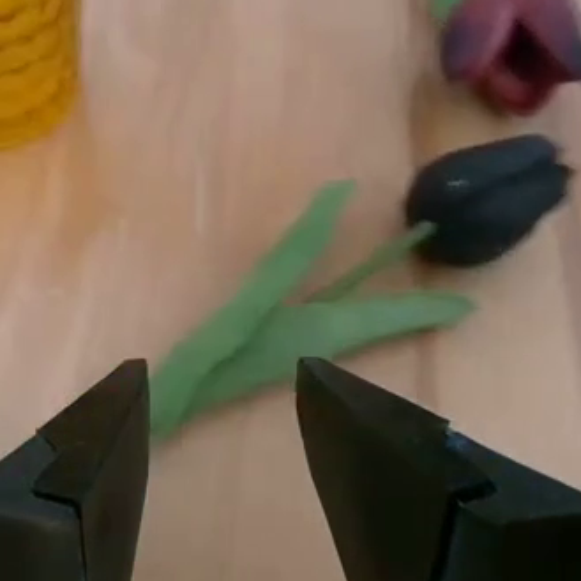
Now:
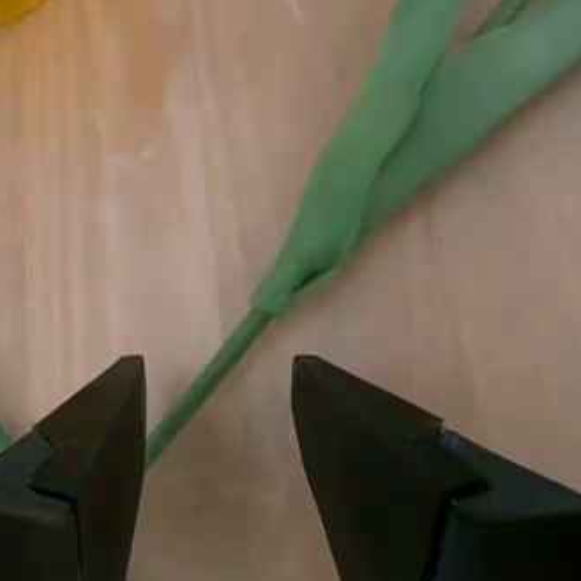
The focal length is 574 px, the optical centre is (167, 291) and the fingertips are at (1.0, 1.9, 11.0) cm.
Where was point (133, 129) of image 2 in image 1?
[49, 269]
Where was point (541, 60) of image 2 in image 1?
[346, 334]
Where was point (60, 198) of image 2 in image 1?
out of view
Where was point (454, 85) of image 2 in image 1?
[284, 329]
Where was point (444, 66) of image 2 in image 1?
[279, 313]
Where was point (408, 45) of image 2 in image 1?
[269, 283]
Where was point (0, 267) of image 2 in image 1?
out of view
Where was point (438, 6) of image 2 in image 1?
[292, 267]
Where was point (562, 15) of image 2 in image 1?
[366, 308]
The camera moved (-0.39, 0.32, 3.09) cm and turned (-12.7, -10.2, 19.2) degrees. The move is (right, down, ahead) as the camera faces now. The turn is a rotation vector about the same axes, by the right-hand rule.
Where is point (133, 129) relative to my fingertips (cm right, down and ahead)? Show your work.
Match in image 1: (49, 269)
Lens distortion: small
With the camera's turn undone = (49, 269) rotated by (12.7, 10.2, -19.2) degrees = (128, 166)
Disparity in y = 166 - 129 = 37 px
Pixels from centre = 166 - 291 = -125 px
Depth = (focal length × move down - pixels from centre × move ahead) / disparity = (574 × 0.32 - (-125) × 3.09) / 37 = (183.68 - (-386.25)) / 37 = 569.93 / 37 = 15.4 cm
Right of the camera = (x - centre x) × depth / focal length = (133 - 167) × 15.4 / 574 = -0.9 cm
Down from the camera = (y - centre y) × depth / focal length = (129 - 291) × 15.4 / 574 = -4.3 cm
Offset = (right, down, depth) - fingertips = (-0.9, -4.3, 15.4) - (1.0, 1.9, 11.0) = (-1.9, -6.2, 4.4) cm
Would closing now pinch that exact spot? no
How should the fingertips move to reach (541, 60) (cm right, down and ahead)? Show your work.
Match in image 1: (346, 334)
Lens distortion: small
With the camera's turn undone = (346, 334) rotated by (12.7, 10.2, -19.2) degrees = (452, 120)
Disparity in x = 452 - 541 = -89 px
Pixels from centre = 452 - 167 = 285 px
Depth = (focal length × move right - pixels from centre × move ahead) / disparity = (574 × (-0.39) - 285 × 3.09) / (-89) = (-223.86 - 880.65) / (-89) = -1104.51 / (-89) = 12.4 cm
Right of the camera ≈ 8.2 cm
Down from the camera ≈ -5.1 cm
Offset = (right, down, depth) - fingertips = (8.2, -5.1, 12.4) - (1.0, 1.9, 11.0) = (7.2, -7.0, 1.4) cm
Would closing now pinch that exact spot? no
